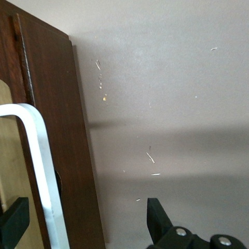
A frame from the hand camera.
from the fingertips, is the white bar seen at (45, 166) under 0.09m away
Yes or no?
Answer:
yes
